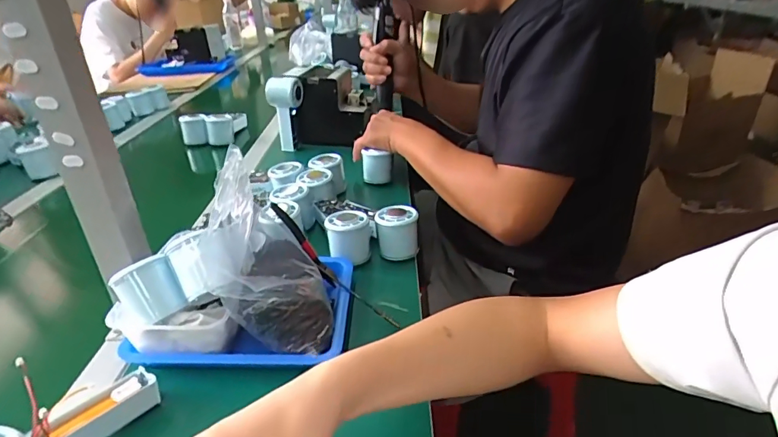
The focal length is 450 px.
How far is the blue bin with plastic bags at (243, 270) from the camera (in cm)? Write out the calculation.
Opposite edges: (105, 319), (347, 319)
Real size ≈ 25.1 cm
Size in the image = 347 − 105 = 242 px
Distance = focal length × real size ÷ size in the image = 450 × 25.1 ÷ 242 = 46.7 cm
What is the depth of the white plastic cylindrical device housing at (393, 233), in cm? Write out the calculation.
Opposite edges: (396, 204), (396, 261)
Real size ≈ 7.6 cm
Size in the image = 261 − 204 = 57 px
Distance = focal length × real size ÷ size in the image = 450 × 7.6 ÷ 57 = 60.0 cm
